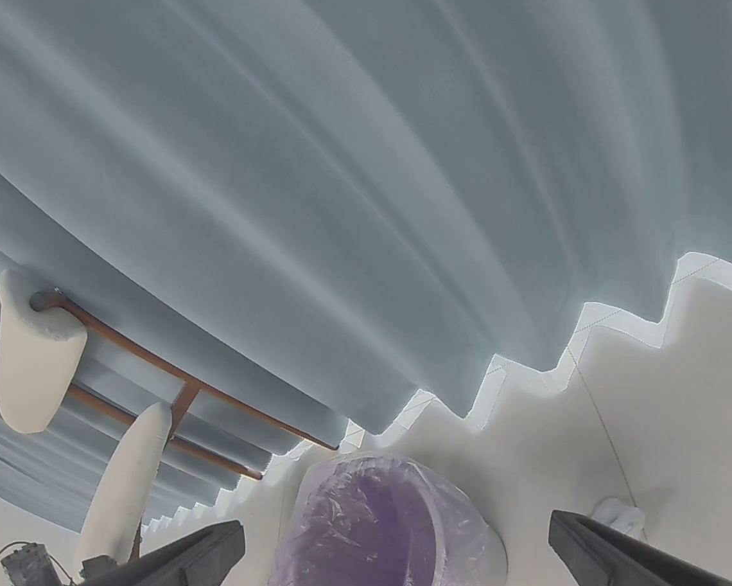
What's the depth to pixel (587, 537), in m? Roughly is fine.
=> The camera is separated from pixel (587, 537) by 0.06 m.
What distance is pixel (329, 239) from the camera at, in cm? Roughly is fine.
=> Pixel (329, 239) appears at a camera distance of 41 cm.
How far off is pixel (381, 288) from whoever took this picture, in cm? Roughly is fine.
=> Relative to the camera, pixel (381, 288) sits at a depth of 45 cm.
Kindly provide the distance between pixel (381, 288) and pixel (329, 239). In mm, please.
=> Taking depth into account, pixel (381, 288) and pixel (329, 239) are 96 mm apart.
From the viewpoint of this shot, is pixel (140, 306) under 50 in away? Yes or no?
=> Yes.
